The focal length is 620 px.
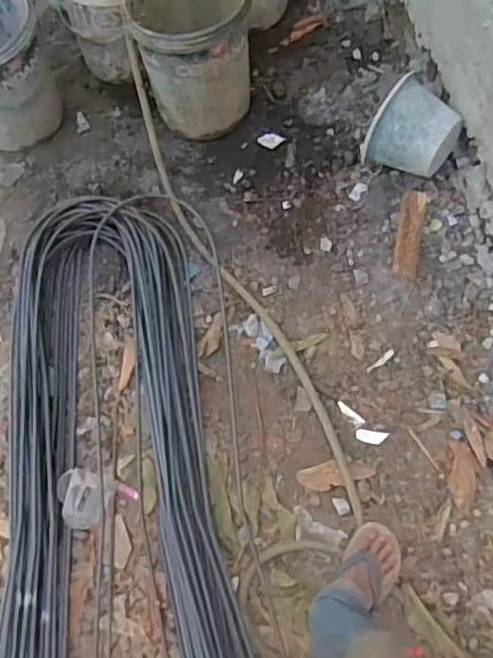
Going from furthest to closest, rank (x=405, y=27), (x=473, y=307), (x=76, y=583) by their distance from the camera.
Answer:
1. (x=405, y=27)
2. (x=473, y=307)
3. (x=76, y=583)

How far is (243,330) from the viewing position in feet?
4.859

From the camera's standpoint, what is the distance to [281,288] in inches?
59.93

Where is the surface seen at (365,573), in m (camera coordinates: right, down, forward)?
(0.227, 0.471, 1.247)

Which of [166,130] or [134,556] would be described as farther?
[166,130]

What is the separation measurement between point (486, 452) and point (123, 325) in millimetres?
858

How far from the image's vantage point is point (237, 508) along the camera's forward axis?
133.2 centimetres

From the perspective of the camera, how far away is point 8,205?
5.453ft

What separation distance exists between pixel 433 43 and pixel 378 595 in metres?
1.267

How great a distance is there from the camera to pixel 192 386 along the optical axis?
4.557 feet

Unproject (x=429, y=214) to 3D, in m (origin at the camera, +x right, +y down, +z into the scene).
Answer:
(0.445, -0.282, 1.527)

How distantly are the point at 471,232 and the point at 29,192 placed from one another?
115.8 cm

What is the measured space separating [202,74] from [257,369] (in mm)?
717

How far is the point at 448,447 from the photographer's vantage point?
4.426 ft

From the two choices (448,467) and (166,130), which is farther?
(166,130)

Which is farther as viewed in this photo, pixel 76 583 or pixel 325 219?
pixel 325 219

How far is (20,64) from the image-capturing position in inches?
57.44

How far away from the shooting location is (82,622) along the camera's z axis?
1304 millimetres

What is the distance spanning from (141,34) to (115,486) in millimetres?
1032

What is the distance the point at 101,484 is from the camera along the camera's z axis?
1.338 metres

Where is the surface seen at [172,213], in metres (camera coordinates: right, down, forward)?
(-0.196, -0.303, 1.596)

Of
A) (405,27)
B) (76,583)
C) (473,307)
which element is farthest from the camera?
(405,27)

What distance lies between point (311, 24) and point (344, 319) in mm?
909
